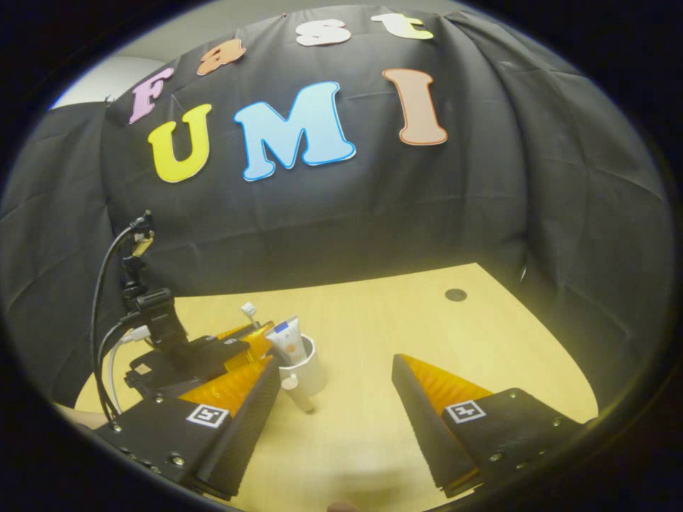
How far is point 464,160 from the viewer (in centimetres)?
54.3

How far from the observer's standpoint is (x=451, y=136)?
520mm

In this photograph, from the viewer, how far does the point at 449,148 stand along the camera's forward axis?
21.05 inches

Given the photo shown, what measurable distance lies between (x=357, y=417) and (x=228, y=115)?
93.4 cm

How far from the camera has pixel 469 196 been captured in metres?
0.581

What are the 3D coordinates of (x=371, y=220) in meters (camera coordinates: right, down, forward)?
(0.082, -0.111, 0.626)

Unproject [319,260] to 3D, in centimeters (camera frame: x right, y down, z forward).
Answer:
(-6.6, 1.5, 67.5)

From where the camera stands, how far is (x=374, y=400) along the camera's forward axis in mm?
257

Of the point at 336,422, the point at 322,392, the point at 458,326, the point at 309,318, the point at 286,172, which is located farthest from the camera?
the point at 286,172

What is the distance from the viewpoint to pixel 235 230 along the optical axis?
663mm

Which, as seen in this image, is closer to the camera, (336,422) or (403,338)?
(336,422)

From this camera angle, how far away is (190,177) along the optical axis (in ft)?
2.026

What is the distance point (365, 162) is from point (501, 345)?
0.570m

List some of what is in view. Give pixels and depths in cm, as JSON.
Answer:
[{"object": "desk", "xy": [377, 320], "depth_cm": 43.1}]

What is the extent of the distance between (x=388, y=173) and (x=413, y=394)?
1.946 feet

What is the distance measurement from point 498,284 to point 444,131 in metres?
0.490

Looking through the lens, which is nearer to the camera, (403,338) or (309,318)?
(403,338)

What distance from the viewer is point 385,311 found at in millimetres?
453
